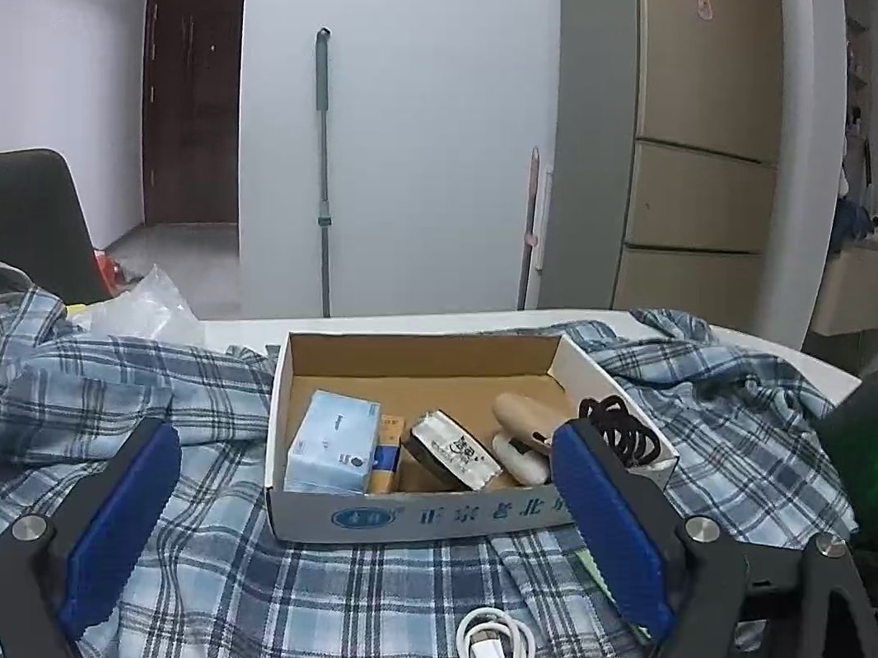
**Toward the shallow cardboard box @ (409, 375): does the blue tissue pack go closer to the camera or farther from the camera?**
Farther.

**Would you say the blue tissue pack is wider than 93mm?**
No.

